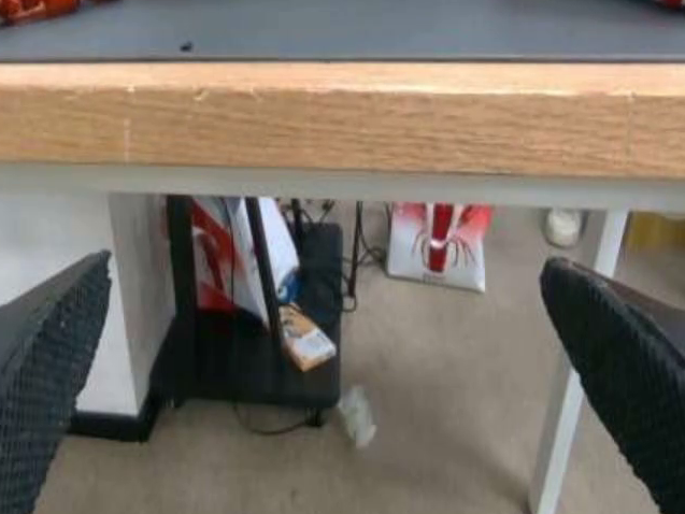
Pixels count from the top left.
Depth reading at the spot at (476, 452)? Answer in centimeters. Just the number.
116.3
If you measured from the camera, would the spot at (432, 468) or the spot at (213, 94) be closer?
spot at (213, 94)
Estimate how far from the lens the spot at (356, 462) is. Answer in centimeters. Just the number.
111.4
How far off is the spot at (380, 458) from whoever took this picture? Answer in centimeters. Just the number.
112.4
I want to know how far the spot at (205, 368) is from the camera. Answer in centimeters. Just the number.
118.2
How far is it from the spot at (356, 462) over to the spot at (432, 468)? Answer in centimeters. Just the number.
15.7
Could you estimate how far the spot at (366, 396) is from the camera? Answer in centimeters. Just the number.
125.4
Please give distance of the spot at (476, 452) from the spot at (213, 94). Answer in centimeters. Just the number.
110.1
